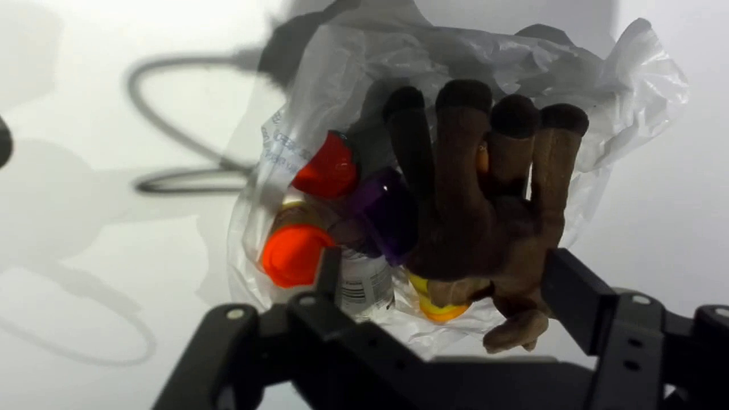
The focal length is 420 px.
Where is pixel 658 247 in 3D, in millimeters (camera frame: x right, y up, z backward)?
(319, -43, -455)

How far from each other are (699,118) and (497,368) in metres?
0.416

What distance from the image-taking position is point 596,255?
0.437 meters

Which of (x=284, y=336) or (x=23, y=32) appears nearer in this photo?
(x=284, y=336)

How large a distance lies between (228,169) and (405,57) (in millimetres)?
149

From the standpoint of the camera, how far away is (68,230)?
0.301m

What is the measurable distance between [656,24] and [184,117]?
0.364 m

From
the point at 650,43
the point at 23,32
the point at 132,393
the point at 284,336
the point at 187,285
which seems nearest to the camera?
the point at 284,336

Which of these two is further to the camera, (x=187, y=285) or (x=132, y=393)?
(x=132, y=393)

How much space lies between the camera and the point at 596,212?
40.7cm

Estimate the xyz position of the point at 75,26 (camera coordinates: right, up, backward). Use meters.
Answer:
(-0.170, 0.106, -0.245)

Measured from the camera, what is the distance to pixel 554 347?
1.656ft

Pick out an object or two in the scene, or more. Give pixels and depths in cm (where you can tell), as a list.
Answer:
- orange-red lid [296, 256]: 28.3 cm
- brown plush animal [461, 227]: 22.7 cm
- clear labelled container [364, 282]

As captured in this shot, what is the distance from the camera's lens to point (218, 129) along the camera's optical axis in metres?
0.291

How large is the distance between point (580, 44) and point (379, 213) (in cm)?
20.9

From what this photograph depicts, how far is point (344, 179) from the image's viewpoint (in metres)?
0.278

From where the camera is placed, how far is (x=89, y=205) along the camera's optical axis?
0.972 ft

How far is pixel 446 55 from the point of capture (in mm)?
267
